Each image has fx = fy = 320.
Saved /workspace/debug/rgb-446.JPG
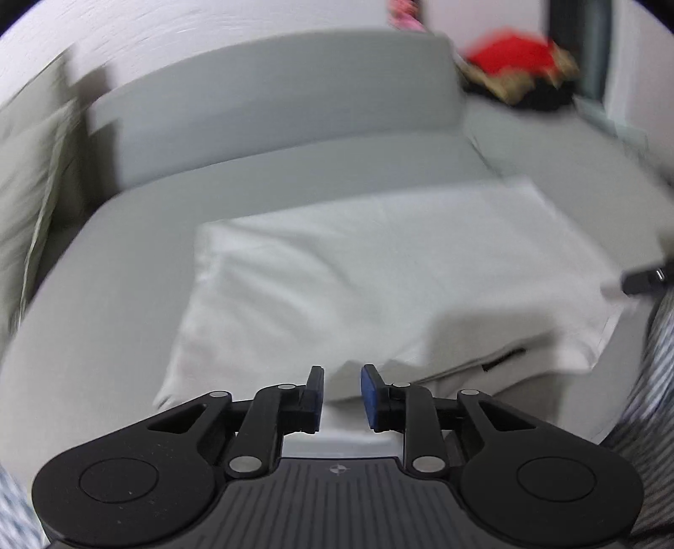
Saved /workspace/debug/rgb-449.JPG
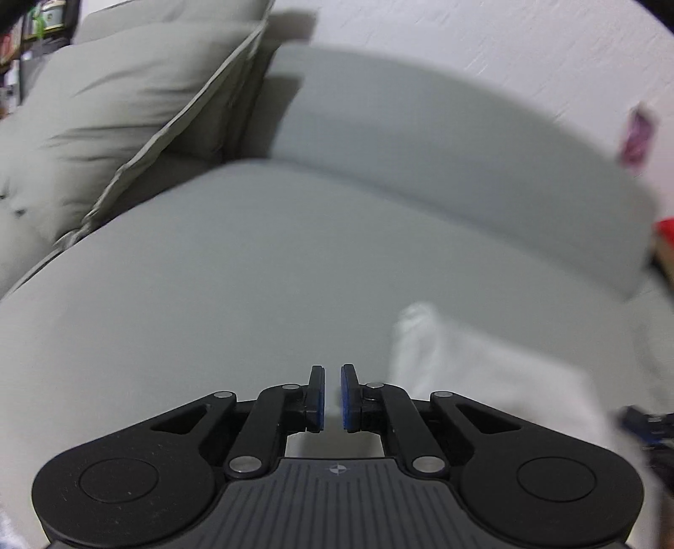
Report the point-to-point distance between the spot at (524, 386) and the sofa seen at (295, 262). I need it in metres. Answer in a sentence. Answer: A straight line from the spot at (524, 386) to the sofa seen at (295, 262) would be 0.245 m long.
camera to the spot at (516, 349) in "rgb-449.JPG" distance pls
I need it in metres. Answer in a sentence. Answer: The depth at the spot at (516, 349) in "rgb-449.JPG" is 0.264 m.
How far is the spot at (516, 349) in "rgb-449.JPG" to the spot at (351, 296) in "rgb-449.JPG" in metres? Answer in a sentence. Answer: The distance separating the spot at (516, 349) in "rgb-449.JPG" and the spot at (351, 296) in "rgb-449.JPG" is roughly 0.168 m.
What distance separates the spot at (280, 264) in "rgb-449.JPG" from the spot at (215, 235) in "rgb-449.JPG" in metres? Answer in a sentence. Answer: The distance separating the spot at (280, 264) in "rgb-449.JPG" and the spot at (215, 235) in "rgb-449.JPG" is roughly 0.089 m.
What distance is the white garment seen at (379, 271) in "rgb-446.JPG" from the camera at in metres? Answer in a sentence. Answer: From where the picture was taken, the white garment seen at (379, 271) in "rgb-446.JPG" is about 0.296 m away.
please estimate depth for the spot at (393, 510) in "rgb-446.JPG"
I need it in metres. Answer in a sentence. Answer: The camera is separated from the spot at (393, 510) in "rgb-446.JPG" by 0.049 m.
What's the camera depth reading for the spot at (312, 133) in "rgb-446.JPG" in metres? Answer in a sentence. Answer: Seen from the camera, the spot at (312, 133) in "rgb-446.JPG" lies at a depth of 0.569 m.
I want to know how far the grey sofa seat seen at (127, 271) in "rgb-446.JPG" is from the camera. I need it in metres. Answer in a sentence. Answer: The grey sofa seat seen at (127, 271) in "rgb-446.JPG" lies at roughly 0.315 m from the camera.
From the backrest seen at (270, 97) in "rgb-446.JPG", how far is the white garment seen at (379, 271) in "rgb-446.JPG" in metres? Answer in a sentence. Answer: The real-world distance between the backrest seen at (270, 97) in "rgb-446.JPG" and the white garment seen at (379, 271) in "rgb-446.JPG" is approximately 0.482 m.
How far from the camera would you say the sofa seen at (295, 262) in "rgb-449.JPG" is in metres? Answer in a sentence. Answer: Seen from the camera, the sofa seen at (295, 262) in "rgb-449.JPG" lies at a depth of 0.305 m.
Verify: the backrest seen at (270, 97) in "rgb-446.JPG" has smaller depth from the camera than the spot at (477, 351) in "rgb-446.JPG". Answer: nope
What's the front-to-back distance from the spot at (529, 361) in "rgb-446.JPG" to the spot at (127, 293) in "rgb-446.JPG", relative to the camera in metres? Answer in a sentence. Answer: The depth of the spot at (127, 293) in "rgb-446.JPG" exceeds that of the spot at (529, 361) in "rgb-446.JPG" by 0.074 m.
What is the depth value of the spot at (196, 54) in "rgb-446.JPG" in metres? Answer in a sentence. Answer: From the look of it, the spot at (196, 54) in "rgb-446.JPG" is 0.470 m from the camera.
